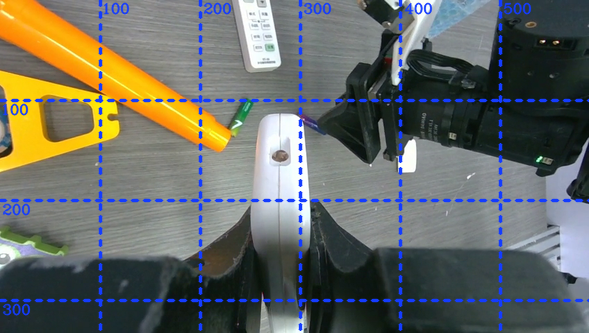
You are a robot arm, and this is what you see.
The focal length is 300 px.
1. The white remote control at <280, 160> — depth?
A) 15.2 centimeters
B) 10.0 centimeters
B
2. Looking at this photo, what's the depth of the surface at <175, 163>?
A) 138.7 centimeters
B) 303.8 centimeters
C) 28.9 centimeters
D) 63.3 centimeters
C
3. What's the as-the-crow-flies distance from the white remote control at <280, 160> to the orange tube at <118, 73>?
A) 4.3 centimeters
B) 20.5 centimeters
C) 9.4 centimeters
B
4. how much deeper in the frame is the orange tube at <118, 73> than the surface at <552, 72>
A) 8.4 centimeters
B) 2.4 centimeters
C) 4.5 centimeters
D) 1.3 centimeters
A
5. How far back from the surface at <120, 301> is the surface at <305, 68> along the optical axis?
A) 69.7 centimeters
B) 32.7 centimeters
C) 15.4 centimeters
B
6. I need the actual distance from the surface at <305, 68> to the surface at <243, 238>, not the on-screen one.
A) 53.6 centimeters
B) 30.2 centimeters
B
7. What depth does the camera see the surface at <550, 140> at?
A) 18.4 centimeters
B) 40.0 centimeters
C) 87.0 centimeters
A
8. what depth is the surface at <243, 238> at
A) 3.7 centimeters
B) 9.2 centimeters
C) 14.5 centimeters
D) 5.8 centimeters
B
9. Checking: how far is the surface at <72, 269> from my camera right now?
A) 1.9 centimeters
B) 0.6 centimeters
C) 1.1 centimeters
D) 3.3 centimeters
D
